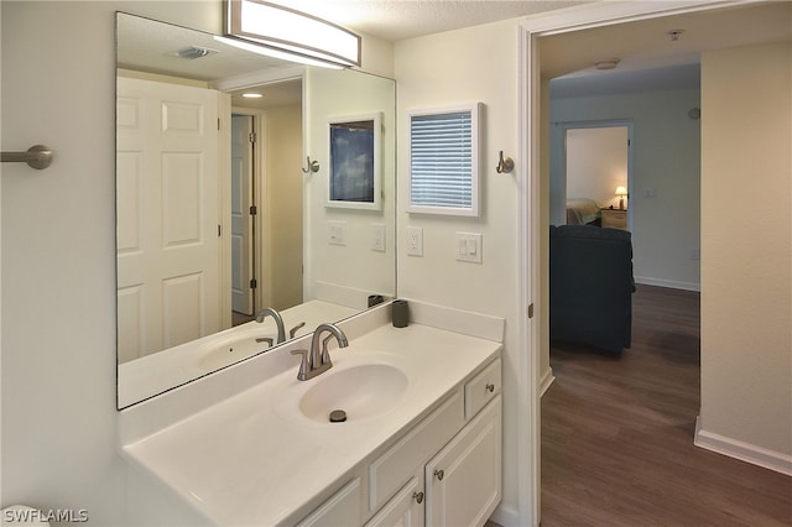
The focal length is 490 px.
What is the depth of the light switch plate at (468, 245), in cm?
205.5
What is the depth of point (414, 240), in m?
2.213
